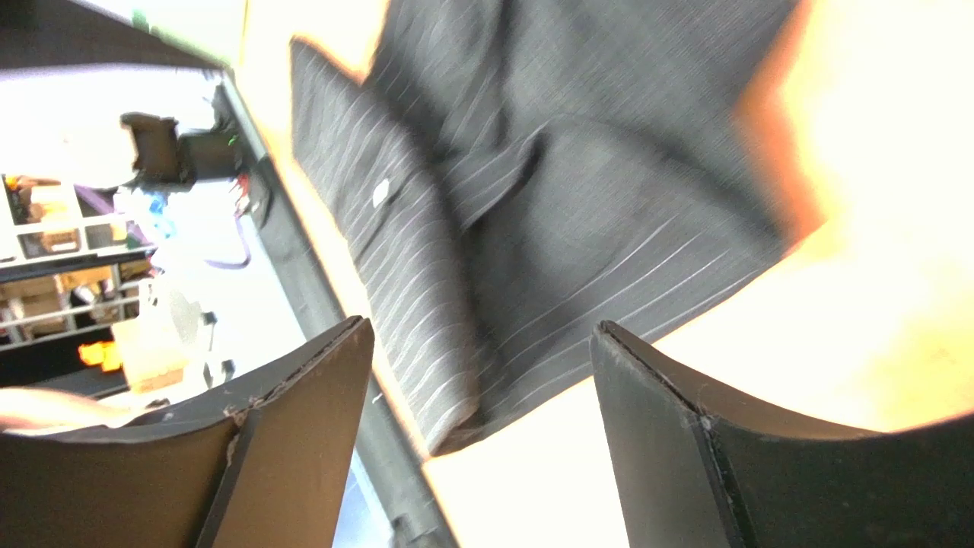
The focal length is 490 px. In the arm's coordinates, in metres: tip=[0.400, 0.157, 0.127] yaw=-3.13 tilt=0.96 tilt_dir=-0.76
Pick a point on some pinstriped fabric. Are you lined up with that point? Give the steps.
Pinstriped fabric: at (566, 214)
Where the gripper would land if lowered vertically: (659, 261)
Error right in the picture ≈ -0.055 m
Error up in the picture ≈ 0.016 m
Picture right, in the arm's axes = (cos(yaw), sin(yaw)) = (cos(-3.13), sin(-3.13)) = (-1.000, -0.012)
Picture up, in the arm's axes = (-sin(yaw), cos(yaw)) = (0.012, -1.000)
Move = error right × picture right + error up × picture up = -0.055 × (-1.000, -0.012) + 0.016 × (0.012, -1.000) = (0.055, -0.015) m
Target = tip + move = (0.400, 0.157) + (0.055, -0.015) = (0.455, 0.142) m
Length of the move = √(0.055² + (-0.015)²) = 0.057 m
Lined up (within 0.02 m)? 0.057 ≥ 0.02, so no
